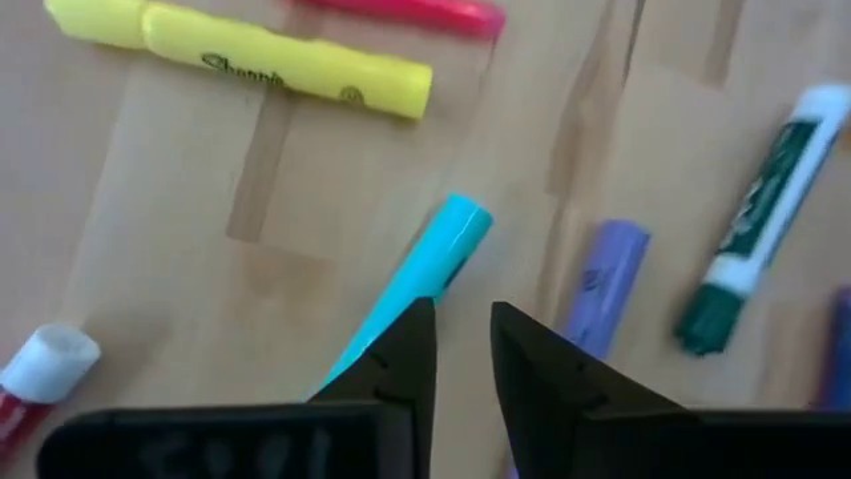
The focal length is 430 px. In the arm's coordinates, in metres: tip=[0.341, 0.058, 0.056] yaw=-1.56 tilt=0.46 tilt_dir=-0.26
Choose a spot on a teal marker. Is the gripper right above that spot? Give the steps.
Teal marker: at (415, 277)
Spot straight below the gripper: (439, 308)
Offset right in the picture ≈ -0.010 m
Offset up in the picture ≈ 0.011 m
Picture right, in the arm's axes = (cos(yaw), sin(yaw)) = (cos(-1.56), sin(-1.56)) = (0.011, -1.000)
Picture up, in the arm's axes = (-sin(yaw), cos(yaw)) = (1.000, 0.011)
Move = offset right × picture right + offset up × picture up = -0.010 × (0.011, -1.000) + 0.011 × (1.000, 0.011) = (0.011, 0.010) m
Target = tip + move = (0.341, 0.058) + (0.011, 0.010) = (0.352, 0.068) m
Distance to move = √(0.011² + 0.010²) = 0.015 m
Lined up (within 0.02 m)? 0.015 < 0.02, so yes
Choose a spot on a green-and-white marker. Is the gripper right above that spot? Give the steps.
Green-and-white marker: at (751, 218)
Spot straight below the gripper: (439, 308)
Offset right in the picture ≈ 0.121 m
Offset up in the picture ≈ 0.034 m
Picture right, in the arm's axes = (cos(yaw), sin(yaw)) = (cos(-1.56), sin(-1.56)) = (0.011, -1.000)
Picture up, in the arm's axes = (-sin(yaw), cos(yaw)) = (1.000, 0.011)
Move = offset right × picture right + offset up × picture up = 0.121 × (0.011, -1.000) + 0.034 × (1.000, 0.011) = (0.035, -0.121) m
Target = tip + move = (0.341, 0.058) + (0.035, -0.121) = (0.376, -0.063) m
Distance to move = √(0.035² + (-0.121)²) = 0.126 m
Lined up (within 0.02 m)? 0.126 ≥ 0.02, so no
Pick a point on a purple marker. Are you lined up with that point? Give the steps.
Purple marker: at (605, 282)
Spot straight below the gripper: (439, 308)
Offset right in the picture ≈ 0.058 m
Offset up in the picture ≈ 0.009 m
Picture right, in the arm's axes = (cos(yaw), sin(yaw)) = (cos(-1.56), sin(-1.56)) = (0.011, -1.000)
Picture up, in the arm's axes = (-sin(yaw), cos(yaw)) = (1.000, 0.011)
Move = offset right × picture right + offset up × picture up = 0.058 × (0.011, -1.000) + 0.009 × (1.000, 0.011) = (0.010, -0.058) m
Target = tip + move = (0.341, 0.058) + (0.010, -0.058) = (0.351, 0.000) m
Distance to move = √(0.010² + (-0.058)²) = 0.059 m
Lined up (within 0.02 m)? 0.059 ≥ 0.02, so no
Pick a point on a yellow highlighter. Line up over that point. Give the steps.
Yellow highlighter: at (266, 60)
Spot straight below the gripper: (439, 308)
Offset right in the picture ≈ -0.058 m
Offset up in the picture ≈ 0.080 m
Picture right, in the arm's axes = (cos(yaw), sin(yaw)) = (cos(-1.56), sin(-1.56)) = (0.011, -1.000)
Picture up, in the arm's axes = (-sin(yaw), cos(yaw)) = (1.000, 0.011)
Move = offset right × picture right + offset up × picture up = -0.058 × (0.011, -1.000) + 0.080 × (1.000, 0.011) = (0.079, 0.059) m
Target = tip + move = (0.341, 0.058) + (0.079, 0.059) = (0.420, 0.117) m
Distance to move = √(0.079² + 0.059²) = 0.099 m
Lined up before the move (within 0.02 m)? 0.099 ≥ 0.02, so no
